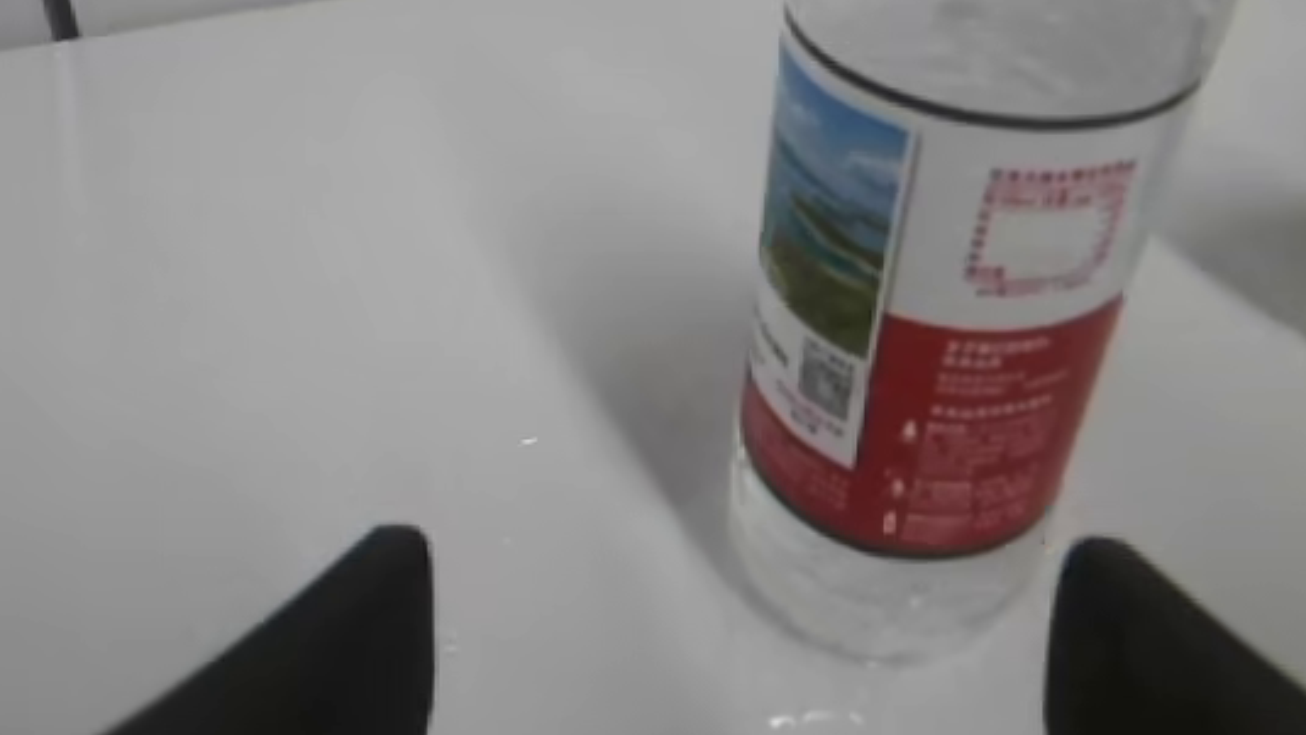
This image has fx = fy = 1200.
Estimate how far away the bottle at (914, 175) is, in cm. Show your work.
Physical size: about 5.6 cm
Edges: (769, 160), (1153, 200)
Size in the image = sqrt((1153 - 769)^2 + (200 - 160)^2) = 386 px
Depth = focal length * physical size / size in the image = 1200 * 5.6 / 386 = 17.4 cm
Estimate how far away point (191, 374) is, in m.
0.278
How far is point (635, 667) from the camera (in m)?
0.219
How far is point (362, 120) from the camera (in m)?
0.375
